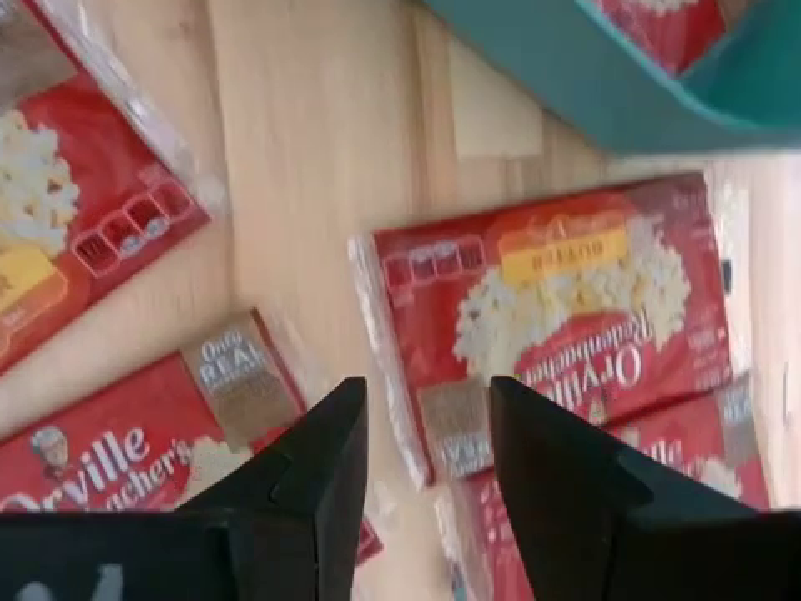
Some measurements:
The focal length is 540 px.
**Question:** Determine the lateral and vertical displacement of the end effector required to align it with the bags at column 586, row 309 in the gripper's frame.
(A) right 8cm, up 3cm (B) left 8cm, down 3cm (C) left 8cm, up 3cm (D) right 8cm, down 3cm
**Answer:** D

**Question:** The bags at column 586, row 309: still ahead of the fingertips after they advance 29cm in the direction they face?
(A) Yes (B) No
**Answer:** B

